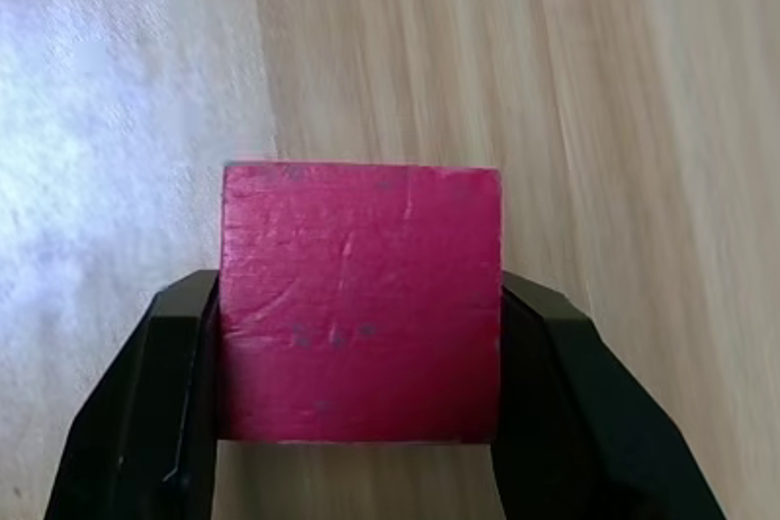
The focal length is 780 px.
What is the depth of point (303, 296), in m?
0.114
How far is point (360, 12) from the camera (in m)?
0.160
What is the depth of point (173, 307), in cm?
10.8
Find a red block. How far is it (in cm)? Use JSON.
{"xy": [360, 300], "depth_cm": 11.4}
